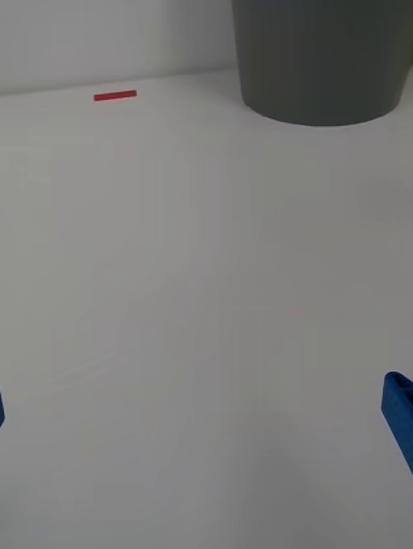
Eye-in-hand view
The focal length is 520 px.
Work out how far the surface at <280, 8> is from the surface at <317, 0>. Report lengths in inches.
1.1 in
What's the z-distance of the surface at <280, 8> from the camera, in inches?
15.4 in
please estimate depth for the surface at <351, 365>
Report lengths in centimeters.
25.2 cm
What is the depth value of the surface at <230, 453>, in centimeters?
21.9 cm
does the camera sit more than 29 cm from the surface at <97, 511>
No
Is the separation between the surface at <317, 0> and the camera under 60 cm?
Yes
